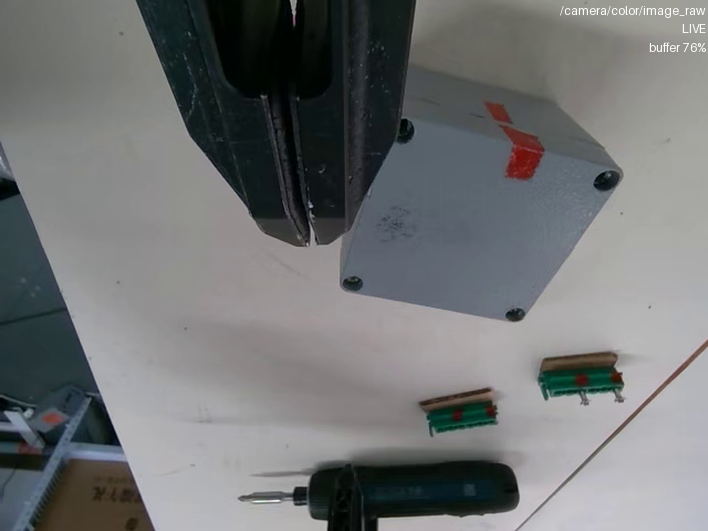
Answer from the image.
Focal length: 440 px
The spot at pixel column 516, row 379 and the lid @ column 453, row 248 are eighteen centimetres apart.
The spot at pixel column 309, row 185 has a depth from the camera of seven centimetres.
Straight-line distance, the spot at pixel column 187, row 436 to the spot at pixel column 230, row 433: four centimetres.
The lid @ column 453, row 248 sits fifteen centimetres from the camera.
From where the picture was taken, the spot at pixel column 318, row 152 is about seven centimetres away.
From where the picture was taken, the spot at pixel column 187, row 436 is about thirty-five centimetres away.
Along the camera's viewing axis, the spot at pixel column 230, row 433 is thirty-five centimetres out.
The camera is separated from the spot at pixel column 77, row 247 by twenty-three centimetres.
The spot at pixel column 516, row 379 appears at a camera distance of twenty-nine centimetres.
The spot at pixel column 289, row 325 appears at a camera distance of twenty-six centimetres.
